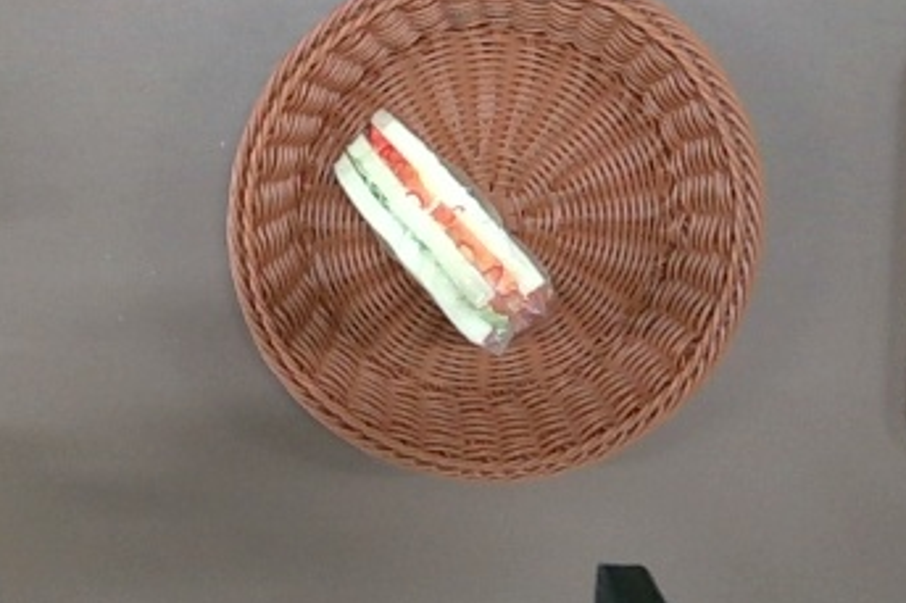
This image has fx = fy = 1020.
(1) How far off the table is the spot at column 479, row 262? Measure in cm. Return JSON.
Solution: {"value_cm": 11.2}
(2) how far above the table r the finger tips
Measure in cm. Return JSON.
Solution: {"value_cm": 45.6}
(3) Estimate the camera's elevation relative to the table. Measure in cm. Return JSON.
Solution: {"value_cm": 60.8}
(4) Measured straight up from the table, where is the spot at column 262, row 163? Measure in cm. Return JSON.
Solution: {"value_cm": 4.9}
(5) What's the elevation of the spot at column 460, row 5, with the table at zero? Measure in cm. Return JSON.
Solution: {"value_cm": 3.8}
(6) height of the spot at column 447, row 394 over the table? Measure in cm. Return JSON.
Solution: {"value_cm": 1.8}
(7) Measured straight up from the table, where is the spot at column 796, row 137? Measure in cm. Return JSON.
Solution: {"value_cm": 0.0}
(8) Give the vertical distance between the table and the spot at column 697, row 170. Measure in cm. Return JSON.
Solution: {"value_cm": 3.0}
